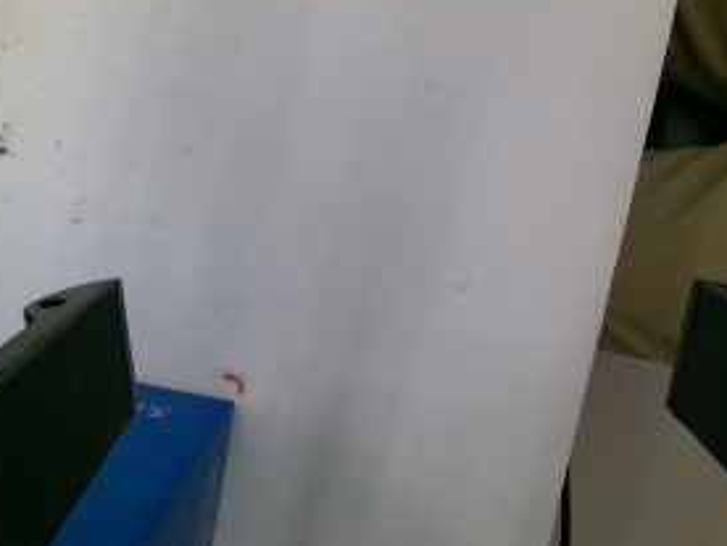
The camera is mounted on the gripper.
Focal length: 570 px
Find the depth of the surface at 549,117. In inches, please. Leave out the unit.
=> 9.1
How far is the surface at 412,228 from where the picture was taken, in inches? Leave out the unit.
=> 9.2
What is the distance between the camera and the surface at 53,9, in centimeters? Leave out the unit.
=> 22.7
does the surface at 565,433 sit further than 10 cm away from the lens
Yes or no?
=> Yes.
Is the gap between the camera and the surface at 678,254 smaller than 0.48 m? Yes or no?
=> Yes.
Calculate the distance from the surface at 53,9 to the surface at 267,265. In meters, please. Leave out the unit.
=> 0.133
